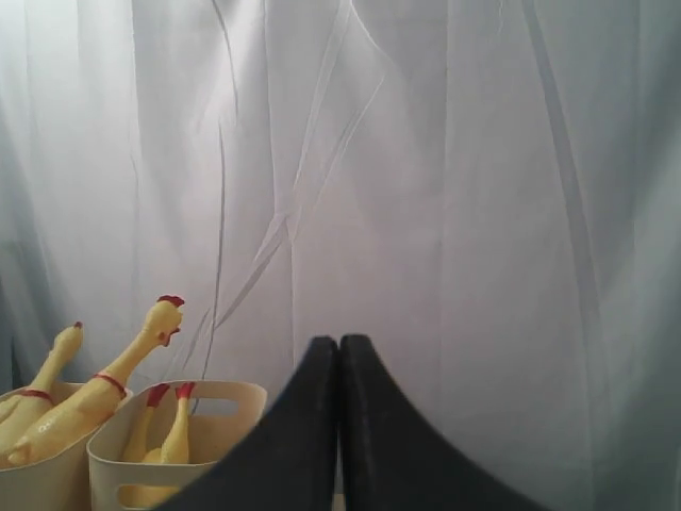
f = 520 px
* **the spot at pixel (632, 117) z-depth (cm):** 72.6
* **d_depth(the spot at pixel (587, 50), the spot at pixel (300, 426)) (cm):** 64.7
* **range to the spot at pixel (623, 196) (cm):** 74.4
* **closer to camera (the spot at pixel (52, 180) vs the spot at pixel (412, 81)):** spot at pixel (412, 81)
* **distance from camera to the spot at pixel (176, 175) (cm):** 89.2
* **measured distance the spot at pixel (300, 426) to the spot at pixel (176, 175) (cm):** 86.6
